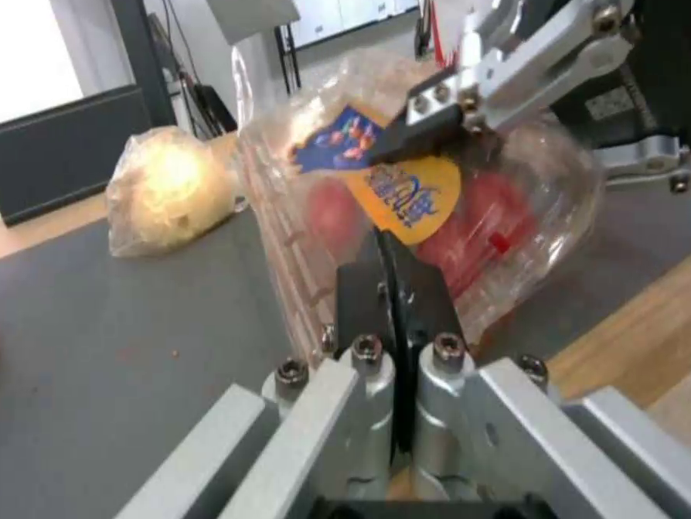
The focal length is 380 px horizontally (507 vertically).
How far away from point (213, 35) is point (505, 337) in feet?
9.295

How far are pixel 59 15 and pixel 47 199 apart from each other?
0.259 meters

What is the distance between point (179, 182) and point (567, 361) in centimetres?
24.7

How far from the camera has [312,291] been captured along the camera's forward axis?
0.499ft

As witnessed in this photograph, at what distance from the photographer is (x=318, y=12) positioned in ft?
8.749

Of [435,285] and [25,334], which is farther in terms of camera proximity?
[25,334]

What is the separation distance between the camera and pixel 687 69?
0.343 ft

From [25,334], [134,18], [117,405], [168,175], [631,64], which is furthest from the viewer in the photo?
[134,18]

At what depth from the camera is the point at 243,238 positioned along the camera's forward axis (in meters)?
0.259

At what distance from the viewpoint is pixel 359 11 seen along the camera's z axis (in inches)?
110.50

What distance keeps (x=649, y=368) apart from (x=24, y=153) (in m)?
0.661

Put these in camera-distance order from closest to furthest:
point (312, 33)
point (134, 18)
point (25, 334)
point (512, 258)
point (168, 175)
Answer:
point (512, 258) → point (25, 334) → point (168, 175) → point (134, 18) → point (312, 33)

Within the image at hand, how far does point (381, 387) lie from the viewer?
0.289 ft

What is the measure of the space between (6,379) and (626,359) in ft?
0.909

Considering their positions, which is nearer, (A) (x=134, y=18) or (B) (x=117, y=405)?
(B) (x=117, y=405)

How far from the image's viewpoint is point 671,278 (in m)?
0.141

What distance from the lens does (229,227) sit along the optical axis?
0.918 feet

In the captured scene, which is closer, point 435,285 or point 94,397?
point 435,285

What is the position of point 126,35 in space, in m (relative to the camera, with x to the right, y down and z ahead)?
(-0.414, -0.319, 0.704)

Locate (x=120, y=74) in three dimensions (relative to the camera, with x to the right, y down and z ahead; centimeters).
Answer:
(-50.0, -30.9, 82.9)

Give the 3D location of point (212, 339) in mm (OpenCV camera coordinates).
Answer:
(-62, 28, 177)

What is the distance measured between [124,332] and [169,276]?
46 millimetres

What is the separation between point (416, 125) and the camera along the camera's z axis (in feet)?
0.498
